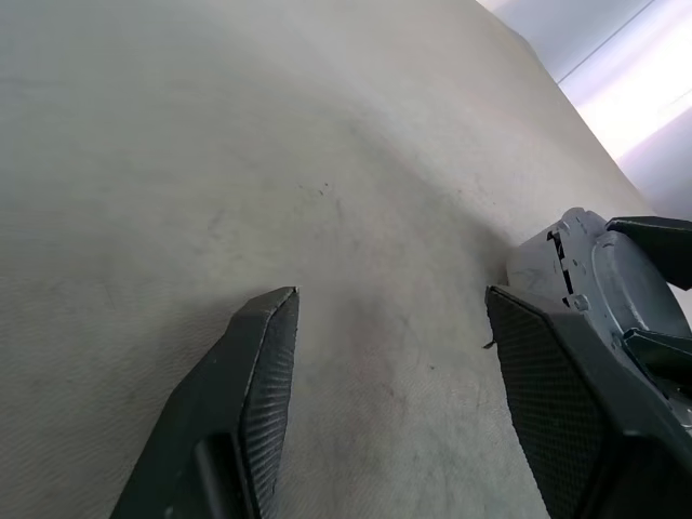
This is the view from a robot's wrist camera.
Quick one: depth of pixel (482, 133), in cm? Round it. Tell me briefly. Looking through the camera, pixel (482, 133) is about 29 cm away.
Does the camera see pixel (152, 85) from a shorter distance than pixel (175, 314)? no
Which is farther out, pixel (664, 381) or pixel (94, 333)? Tell me briefly. Of pixel (664, 381) and pixel (94, 333), the one farther from the camera is pixel (664, 381).
Using depth, how far is pixel (175, 314) from pixel (237, 143), in cm? Round it. Tell me briefly. A string stretched from pixel (175, 314) to pixel (237, 143) would measure 6 cm.
Does pixel (237, 143) fall at a range of less than 5 cm from the camera? no
Give the depth of pixel (110, 40) relative to the camera. [cm] Round it. Tell me briefly. The estimated depth of pixel (110, 40) from the camera is 13 cm.
